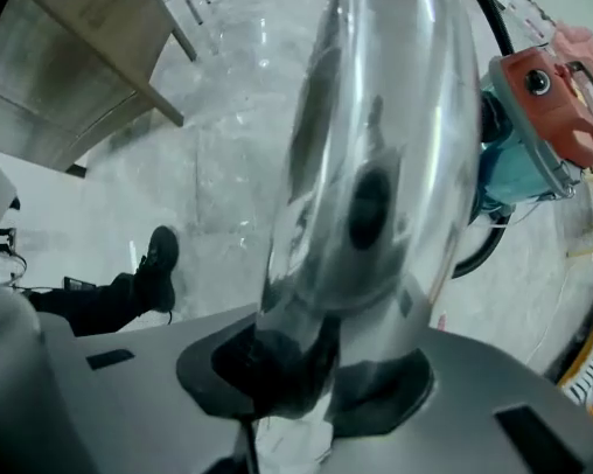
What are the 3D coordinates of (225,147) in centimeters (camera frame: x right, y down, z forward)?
(-23.3, -28.6, 51.2)

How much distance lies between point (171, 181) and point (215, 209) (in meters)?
0.22

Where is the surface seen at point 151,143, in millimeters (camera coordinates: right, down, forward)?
(-605, -371, 552)

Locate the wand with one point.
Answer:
(371,154)

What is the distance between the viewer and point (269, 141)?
49.6 centimetres

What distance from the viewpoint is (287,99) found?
0.49 m

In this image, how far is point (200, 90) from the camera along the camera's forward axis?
20.71 inches

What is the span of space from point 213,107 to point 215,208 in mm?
385

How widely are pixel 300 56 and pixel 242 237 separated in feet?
2.34

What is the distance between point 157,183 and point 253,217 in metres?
0.42

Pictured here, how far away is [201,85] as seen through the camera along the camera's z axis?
1.725 feet

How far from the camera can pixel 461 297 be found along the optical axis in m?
0.44

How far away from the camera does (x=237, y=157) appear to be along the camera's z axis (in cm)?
50.7

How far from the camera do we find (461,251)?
43.6cm

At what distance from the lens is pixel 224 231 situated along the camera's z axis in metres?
0.51
